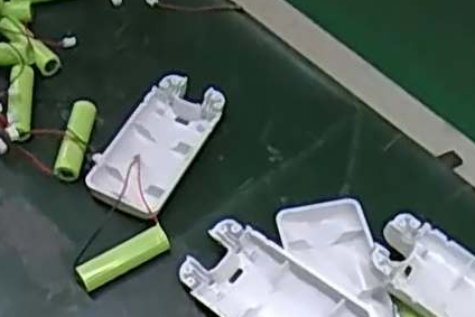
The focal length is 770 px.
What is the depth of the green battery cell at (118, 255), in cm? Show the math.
Opposite edges: (80, 281), (166, 234)
Actual size ≈ 5.0 cm
Size in the image = √((166 − 80)² + (281 − 234)²) = 98 px
Depth = focal length × actual size ÷ size in the image = 770 × 5.0 ÷ 98 = 39.3 cm
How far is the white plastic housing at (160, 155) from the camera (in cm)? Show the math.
Opposite edges: (186, 76), (103, 202)
Actual size ≈ 8.5 cm
Size in the image = √((186 − 103)² + (202 − 76)²) = 151 px
Depth = focal length × actual size ÷ size in the image = 770 × 8.5 ÷ 151 = 43.3 cm
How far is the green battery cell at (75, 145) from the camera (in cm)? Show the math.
Opposite edges: (88, 100), (64, 181)
Actual size ≈ 4.8 cm
Size in the image = √((88 − 64)² + (181 − 100)²) = 84 px
Depth = focal length × actual size ÷ size in the image = 770 × 4.8 ÷ 84 = 44.0 cm
